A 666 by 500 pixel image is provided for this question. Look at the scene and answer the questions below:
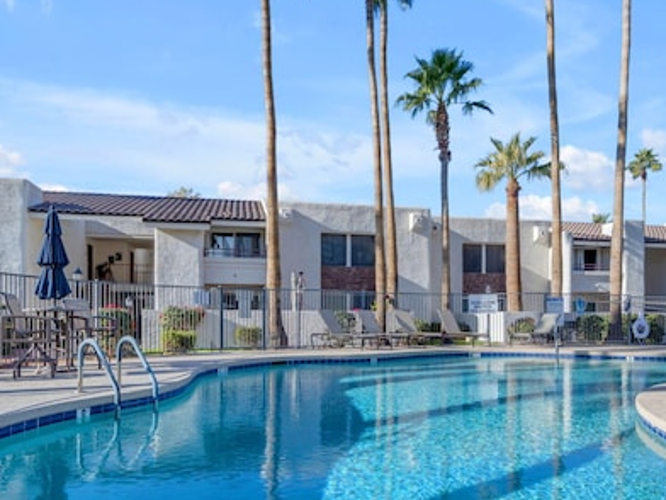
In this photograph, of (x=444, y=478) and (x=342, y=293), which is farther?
(x=342, y=293)

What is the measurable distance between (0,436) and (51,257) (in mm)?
5421

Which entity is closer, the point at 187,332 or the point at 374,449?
the point at 374,449

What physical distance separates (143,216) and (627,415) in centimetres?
2028

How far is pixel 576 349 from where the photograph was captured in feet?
61.8

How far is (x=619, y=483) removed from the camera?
539 centimetres

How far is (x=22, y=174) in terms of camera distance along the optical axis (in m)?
24.3

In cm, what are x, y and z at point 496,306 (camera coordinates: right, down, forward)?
(628, 219, 2357)

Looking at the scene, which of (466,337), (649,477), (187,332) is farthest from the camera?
(466,337)

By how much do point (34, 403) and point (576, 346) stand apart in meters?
17.9

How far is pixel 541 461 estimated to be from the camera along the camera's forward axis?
6.20 m

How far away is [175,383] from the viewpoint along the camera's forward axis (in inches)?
397

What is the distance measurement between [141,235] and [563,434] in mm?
21380

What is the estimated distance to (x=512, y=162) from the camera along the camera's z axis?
26.6m

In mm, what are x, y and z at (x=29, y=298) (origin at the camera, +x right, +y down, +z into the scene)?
(-8179, 1326, 17088)

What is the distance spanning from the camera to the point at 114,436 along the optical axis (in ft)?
23.8

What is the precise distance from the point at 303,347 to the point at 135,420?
12.2 m

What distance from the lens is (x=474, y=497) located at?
16.9ft

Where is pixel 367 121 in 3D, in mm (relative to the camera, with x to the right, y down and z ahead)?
(1310, -4741, 23304)

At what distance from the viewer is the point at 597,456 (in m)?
6.33

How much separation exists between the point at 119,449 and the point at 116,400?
1625mm

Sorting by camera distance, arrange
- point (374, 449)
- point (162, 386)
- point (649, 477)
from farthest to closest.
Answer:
point (162, 386)
point (374, 449)
point (649, 477)

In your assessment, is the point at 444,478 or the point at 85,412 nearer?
the point at 444,478
